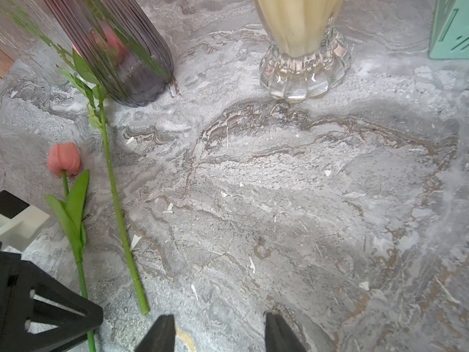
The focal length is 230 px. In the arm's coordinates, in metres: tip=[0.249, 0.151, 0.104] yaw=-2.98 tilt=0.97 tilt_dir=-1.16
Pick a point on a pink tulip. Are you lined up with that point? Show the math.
Pink tulip: pixel (63, 160)
Where the gripper would land, going straight down: (265, 323)
Error right in the image ≈ -0.238 m
Error up in the image ≈ 0.168 m
Image right, in the arm's axes = (cos(yaw), sin(yaw)) = (cos(-2.98), sin(-2.98)) = (-0.987, -0.161)
Image up, in the arm's axes = (-sin(yaw), cos(yaw)) = (0.161, -0.987)
Move = error right * image right + error up * image up = -0.238 * (-0.987, -0.161) + 0.168 * (0.161, -0.987) = (0.262, -0.127) m
Target = tip + move = (0.249, 0.151) + (0.262, -0.127) = (0.511, 0.024) m
Length of the move = sqrt(0.262^2 + (-0.127)^2) = 0.291 m
Lined up (within 0.02 m)? 0.291 >= 0.02, so no
